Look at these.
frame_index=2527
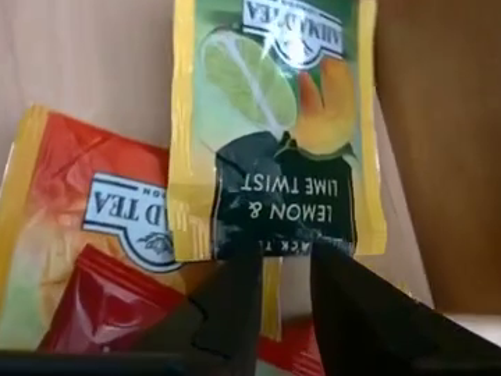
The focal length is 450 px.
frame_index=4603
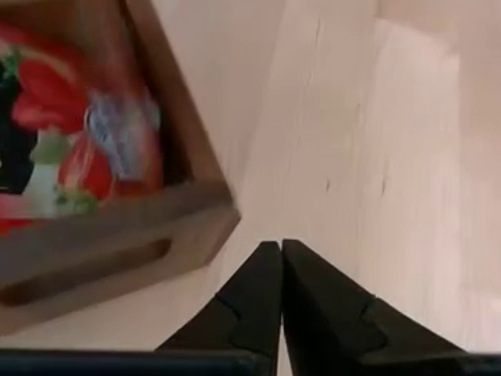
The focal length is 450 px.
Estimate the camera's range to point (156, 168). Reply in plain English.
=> It's 12.3 cm away.
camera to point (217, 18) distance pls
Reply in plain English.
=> That's 20.5 cm.
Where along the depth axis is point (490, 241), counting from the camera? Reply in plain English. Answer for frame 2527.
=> Somewhere near 11.8 cm.
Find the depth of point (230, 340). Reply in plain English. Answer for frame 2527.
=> About 6.1 cm from the camera.
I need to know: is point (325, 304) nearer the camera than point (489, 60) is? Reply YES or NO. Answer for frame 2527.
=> YES
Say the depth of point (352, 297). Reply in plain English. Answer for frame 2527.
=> Point (352, 297) sits about 7.6 cm away.
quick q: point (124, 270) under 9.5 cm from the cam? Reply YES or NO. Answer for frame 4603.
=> NO
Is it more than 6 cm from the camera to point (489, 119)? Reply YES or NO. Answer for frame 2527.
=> YES
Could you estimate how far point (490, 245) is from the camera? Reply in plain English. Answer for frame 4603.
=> Depth: 19.0 cm.
